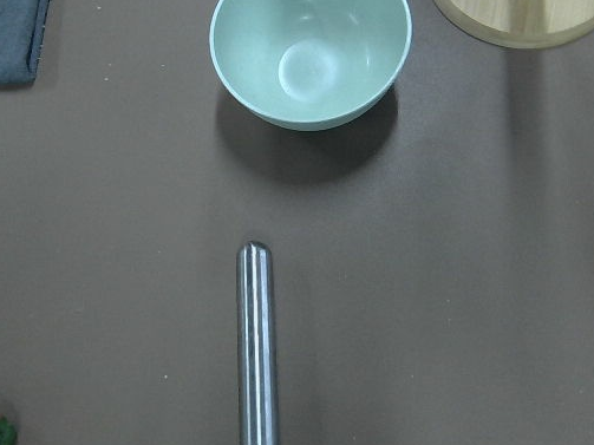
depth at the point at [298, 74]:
15.9 in
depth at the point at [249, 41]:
15.5 in
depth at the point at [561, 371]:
13.6 in
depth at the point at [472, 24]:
15.7 in
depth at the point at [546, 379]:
13.6 in
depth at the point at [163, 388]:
14.5 in
